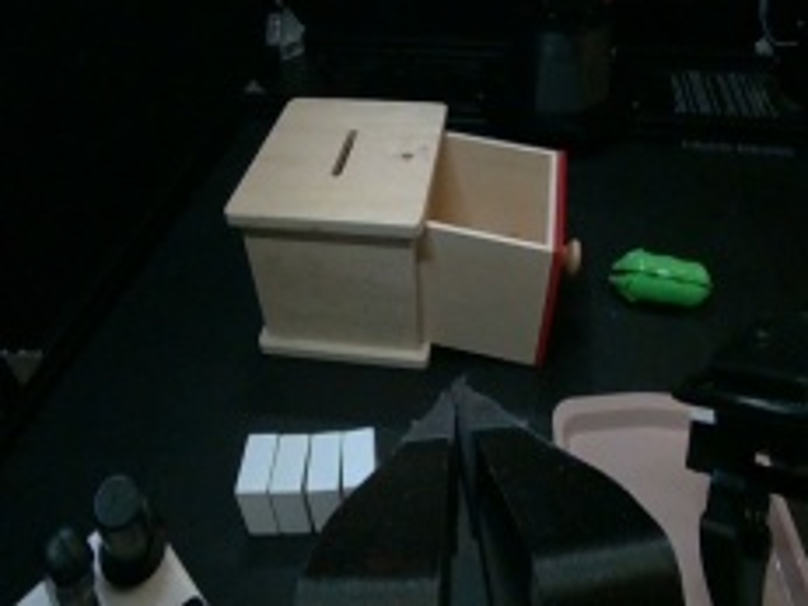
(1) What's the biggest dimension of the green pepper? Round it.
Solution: about 0.09 metres
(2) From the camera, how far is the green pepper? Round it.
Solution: about 0.52 metres
